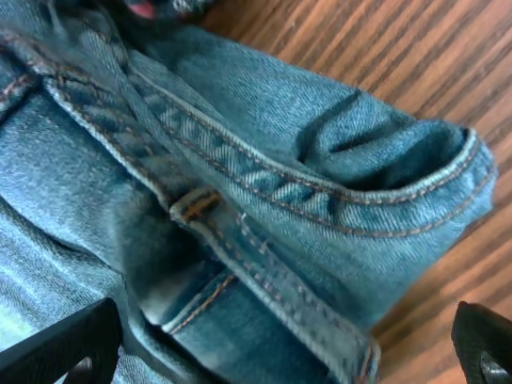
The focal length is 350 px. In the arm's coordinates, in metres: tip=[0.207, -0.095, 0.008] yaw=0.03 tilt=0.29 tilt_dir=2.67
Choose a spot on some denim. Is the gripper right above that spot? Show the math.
Denim: pixel (300, 239)
Spot straight below the gripper: (294, 317)
Error right in the picture ~ 0.002 m
Error up in the picture ~ 0.024 m
Picture right, in the arm's axes = (cos(yaw), sin(yaw)) = (cos(0.03), sin(0.03)) = (1.000, 0.030)
Picture up, in the arm's axes = (-sin(yaw), cos(yaw)) = (-0.030, 1.000)
Move = error right * picture right + error up * picture up = 0.002 * (1.000, 0.030) + 0.024 * (-0.030, 1.000) = (0.001, 0.024) m
Target = tip + move = (0.207, -0.095) + (0.001, 0.024) = (0.208, -0.071) m
Length of the move = sqrt(0.001**2 + 0.024**2) = 0.024 m
Lined up (within 0.02 m)? 0.024 >= 0.02, so no
